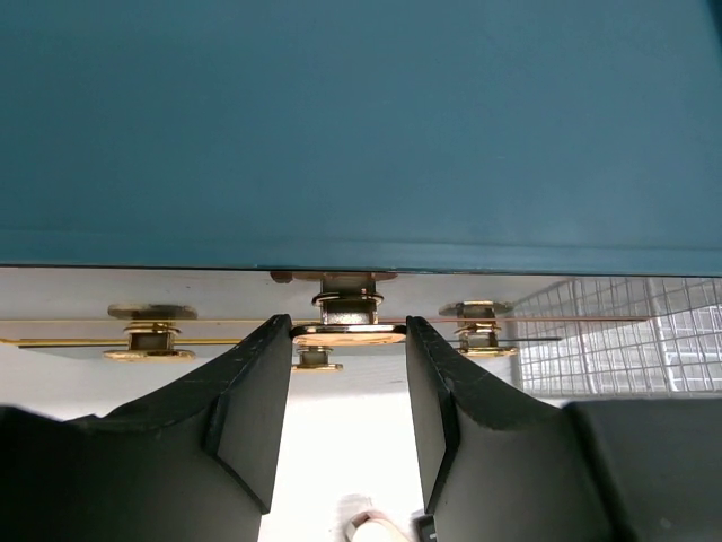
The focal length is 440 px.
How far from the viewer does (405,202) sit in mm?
128

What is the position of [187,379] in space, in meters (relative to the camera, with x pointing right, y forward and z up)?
(-0.036, 0.090, -0.021)

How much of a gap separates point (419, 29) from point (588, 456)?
148 mm

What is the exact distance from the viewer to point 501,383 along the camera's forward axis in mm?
88

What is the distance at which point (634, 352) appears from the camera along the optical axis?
0.243 m

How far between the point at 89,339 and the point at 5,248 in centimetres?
14.2

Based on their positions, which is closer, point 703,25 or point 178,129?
point 178,129

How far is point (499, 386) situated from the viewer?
0.085m

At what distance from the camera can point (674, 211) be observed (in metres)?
0.144

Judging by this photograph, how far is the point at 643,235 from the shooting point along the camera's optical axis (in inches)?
5.46

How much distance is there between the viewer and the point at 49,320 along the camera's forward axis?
0.176 meters

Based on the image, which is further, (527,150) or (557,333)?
(557,333)

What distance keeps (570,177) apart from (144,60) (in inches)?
5.26

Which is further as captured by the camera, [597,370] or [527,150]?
[597,370]

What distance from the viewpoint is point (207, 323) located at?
0.197m

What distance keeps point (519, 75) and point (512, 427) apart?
14.1cm

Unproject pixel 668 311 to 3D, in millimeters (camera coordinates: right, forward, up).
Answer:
(141, 203, -16)

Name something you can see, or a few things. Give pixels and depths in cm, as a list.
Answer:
- side pulls (150, 328): 20.1 cm
- teal drawer box (361, 125): 13.3 cm
